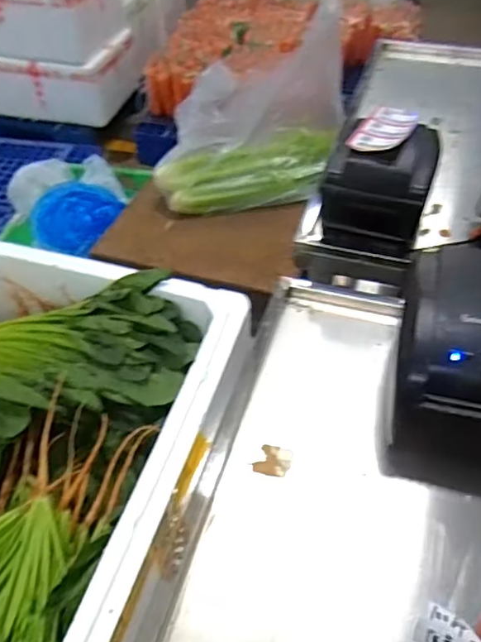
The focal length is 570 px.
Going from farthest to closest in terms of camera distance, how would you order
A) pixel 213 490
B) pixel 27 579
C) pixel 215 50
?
pixel 215 50
pixel 213 490
pixel 27 579

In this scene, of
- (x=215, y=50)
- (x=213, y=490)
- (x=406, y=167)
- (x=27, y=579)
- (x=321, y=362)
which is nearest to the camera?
(x=27, y=579)

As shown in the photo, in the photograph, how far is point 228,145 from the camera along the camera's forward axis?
1.23 meters

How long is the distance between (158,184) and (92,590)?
96.3cm

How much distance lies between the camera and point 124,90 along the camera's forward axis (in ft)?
8.52

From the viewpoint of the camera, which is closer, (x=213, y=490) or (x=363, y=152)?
(x=213, y=490)

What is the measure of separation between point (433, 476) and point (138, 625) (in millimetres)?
349

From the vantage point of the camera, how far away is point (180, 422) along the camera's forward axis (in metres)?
0.56

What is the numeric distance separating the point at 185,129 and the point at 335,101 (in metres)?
0.33

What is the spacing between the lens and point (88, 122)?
97.58 inches

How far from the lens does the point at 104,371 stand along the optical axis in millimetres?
620

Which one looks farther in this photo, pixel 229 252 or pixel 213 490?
pixel 229 252

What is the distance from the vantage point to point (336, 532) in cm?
58.6

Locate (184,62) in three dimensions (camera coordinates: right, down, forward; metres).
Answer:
(-0.236, -1.092, 2.407)

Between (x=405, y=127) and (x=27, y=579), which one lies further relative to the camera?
(x=405, y=127)

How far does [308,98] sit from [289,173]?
0.16 meters

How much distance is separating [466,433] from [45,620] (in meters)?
0.45

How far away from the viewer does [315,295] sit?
83.7cm

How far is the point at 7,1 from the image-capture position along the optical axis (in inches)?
84.12

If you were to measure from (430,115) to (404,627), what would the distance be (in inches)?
38.76

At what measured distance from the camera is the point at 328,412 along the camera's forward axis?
0.81m

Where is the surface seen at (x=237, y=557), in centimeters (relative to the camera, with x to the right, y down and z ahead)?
(-0.3, 23.9, 56.9)

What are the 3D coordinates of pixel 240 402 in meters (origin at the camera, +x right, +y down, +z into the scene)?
(-0.001, 0.101, 0.696)
